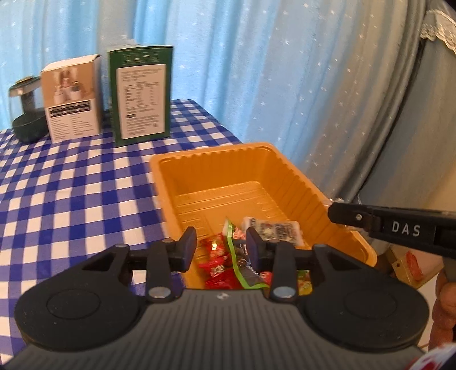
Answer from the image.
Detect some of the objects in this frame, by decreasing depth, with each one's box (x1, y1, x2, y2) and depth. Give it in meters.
- blue curtain: [134, 0, 357, 157], 0.694 m
- brown white box: [41, 54, 102, 143], 0.347 m
- green box: [108, 45, 173, 147], 0.346 m
- orange plastic basket: [150, 143, 377, 289], 0.343 m
- clear printed snack packet: [242, 217, 305, 246], 0.277 m
- red candy wrapper: [200, 233, 227, 258], 0.245 m
- red candy wrapper: [199, 255, 228, 278], 0.224 m
- red candy wrapper: [205, 268, 242, 290], 0.204 m

